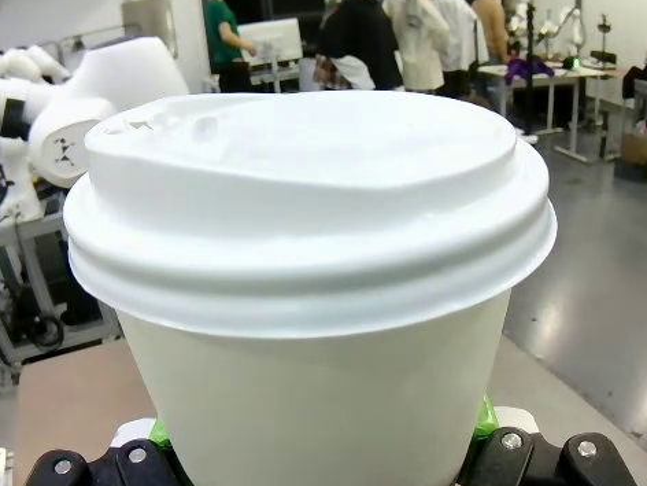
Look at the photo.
<question>Report the depth value at pixel <88, 2>. In m, please.</question>
<answer>Roughly 4.98 metres</answer>
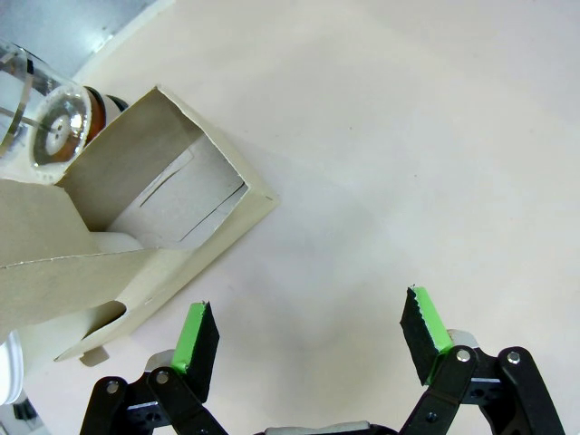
<question>Report the depth value at pixel <174, 416>. In m, please.</question>
<answer>Roughly 0.07 metres</answer>
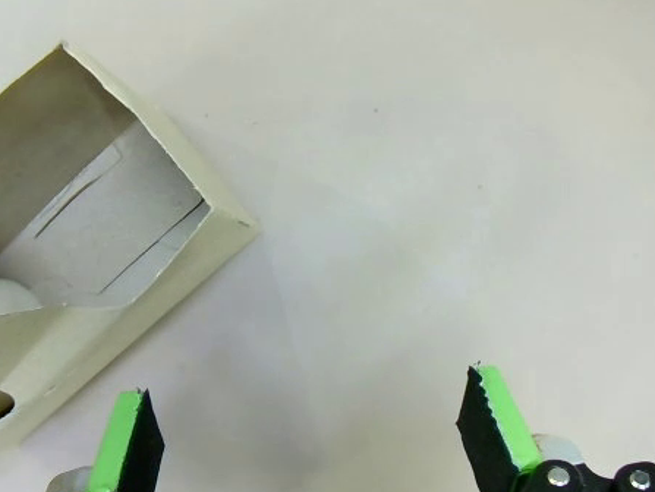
<question>Report the depth value at pixel <538, 271>. In m, please.</question>
<answer>Roughly 0.23 metres</answer>
